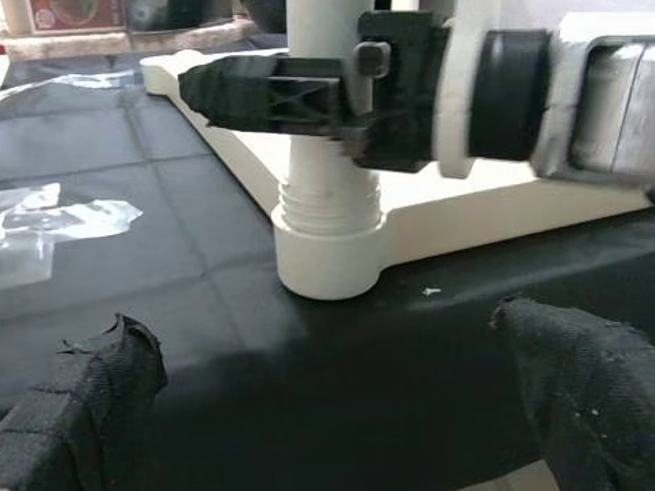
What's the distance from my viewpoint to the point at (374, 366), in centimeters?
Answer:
About 28.4 centimeters.
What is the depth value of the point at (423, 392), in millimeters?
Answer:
About 297 millimeters.
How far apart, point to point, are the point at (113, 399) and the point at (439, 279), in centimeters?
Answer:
About 25.3 centimeters.
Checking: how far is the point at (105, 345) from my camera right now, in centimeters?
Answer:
About 8.4 centimeters.
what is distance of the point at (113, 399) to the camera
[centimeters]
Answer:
About 8.0 centimeters.
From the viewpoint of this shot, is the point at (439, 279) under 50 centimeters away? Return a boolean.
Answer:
True
